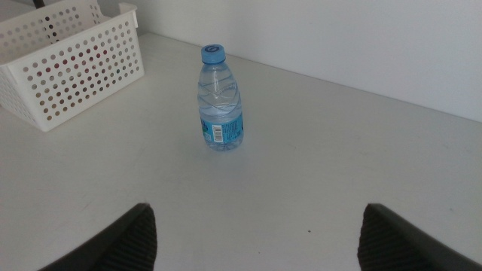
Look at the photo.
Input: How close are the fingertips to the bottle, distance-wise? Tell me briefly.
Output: 14.6in, roughly.
